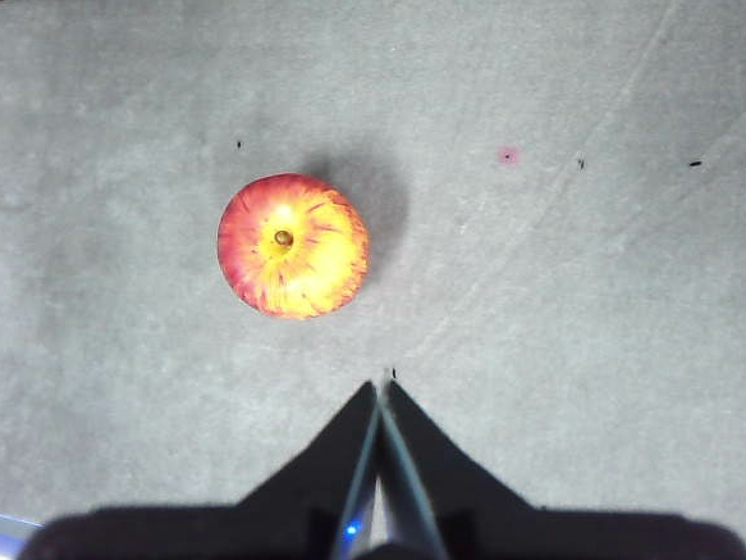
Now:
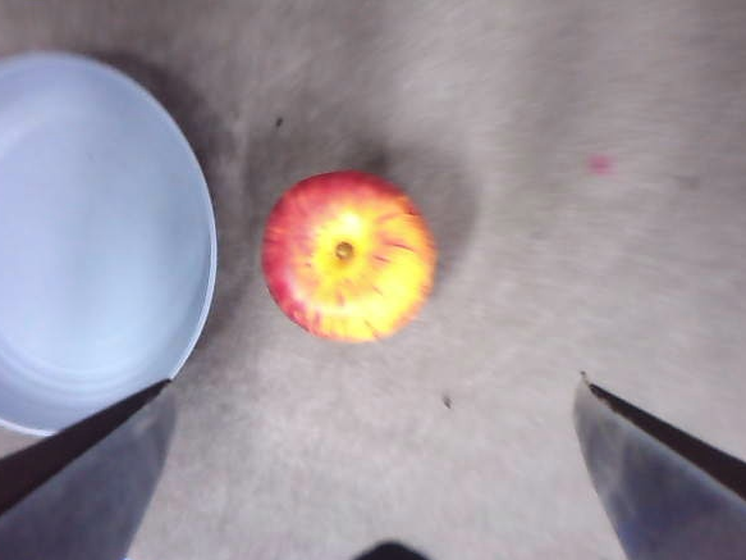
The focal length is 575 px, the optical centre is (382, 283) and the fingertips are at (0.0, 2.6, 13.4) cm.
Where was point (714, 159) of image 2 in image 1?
[601, 141]
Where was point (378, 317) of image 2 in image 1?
[313, 290]
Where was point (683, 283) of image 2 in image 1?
[581, 250]
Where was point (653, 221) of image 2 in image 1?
[552, 199]
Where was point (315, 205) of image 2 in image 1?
[257, 202]
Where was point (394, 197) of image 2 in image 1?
[324, 191]
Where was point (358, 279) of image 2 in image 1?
[295, 259]
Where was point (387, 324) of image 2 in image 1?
[322, 297]
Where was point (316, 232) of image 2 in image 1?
[259, 224]
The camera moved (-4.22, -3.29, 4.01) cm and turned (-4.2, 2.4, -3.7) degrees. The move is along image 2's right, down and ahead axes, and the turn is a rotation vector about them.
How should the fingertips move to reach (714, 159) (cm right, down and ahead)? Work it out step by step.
Same point in image 1: (601, 141)
Lens distortion: small
Without the rotation = (601, 141) rotated by (4.2, -2.4, 3.7) degrees = (588, 112)
Shift in x = 588 - 714 = -126 px
Pixels from centre = 588 - 382 = 206 px
Depth = (focal length * move right - pixels from centre * move ahead) / shift = (575 * (-4.22) - 206 * 4.01) / (-126) = (-2426.5 - 826.06) / (-126) = -3252.56 / (-126) = 25.8 cm
Right of the camera ~ 14.7 cm
Down from the camera ~ -5.6 cm
Offset = (right, down, depth) - fingertips = (14.7, -5.6, 25.8) - (0.0, 2.6, 13.4) = (14.7, -8.2, 12.4) cm
Between the fingers? no
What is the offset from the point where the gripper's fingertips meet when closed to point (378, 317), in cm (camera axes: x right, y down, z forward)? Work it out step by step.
Same point in image 1: (313, 290)
Lens distortion: small
Without the rotation = (313, 290) rotated by (4.2, -2.4, 3.7) degrees = (289, 242)
Shift in x = 289 - 378 = -89 px
Pixels from centre = 289 - 382 = -93 px
Depth = (focal length * move right - pixels from centre * move ahead) / shift = (575 * (-4.22) - (-93) * 4.01) / (-89) = (-2426.5 - (-372.93)) / (-89) = -2053.57 / (-89) = 23.1 cm
Right of the camera = (x - centre x) * depth / focal length = (378 - 382) * 23.1 / 575 = -0.2 cm
Down from the camera = (y - centre y) * depth / focal length = (317 - 283) * 23.1 / 575 = 1.4 cm
Offset = (right, down, depth) - fingertips = (-0.2, 1.4, 23.1) - (0.0, 2.6, 13.4) = (-0.2, -1.2, 9.7) cm
Between the fingers? no
